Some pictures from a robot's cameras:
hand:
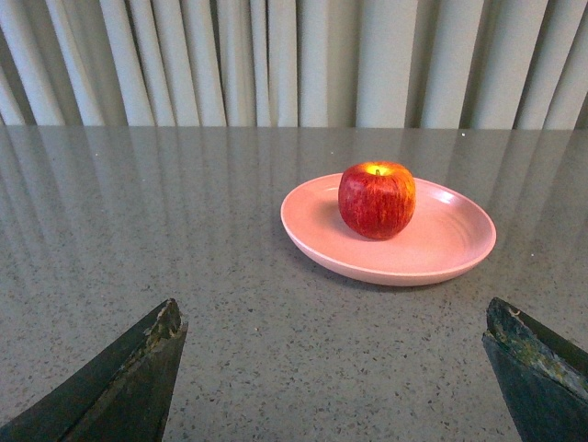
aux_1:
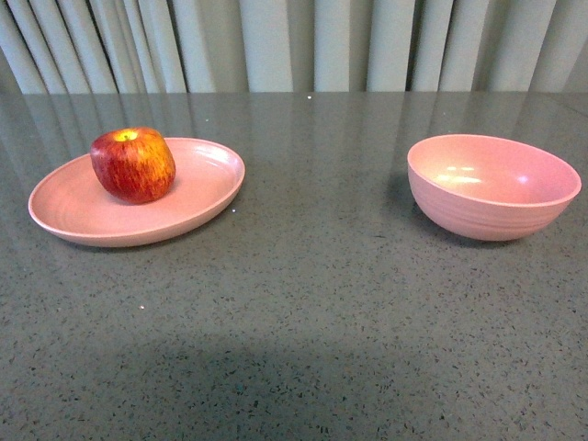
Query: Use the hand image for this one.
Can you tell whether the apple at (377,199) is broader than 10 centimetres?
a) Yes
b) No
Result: b
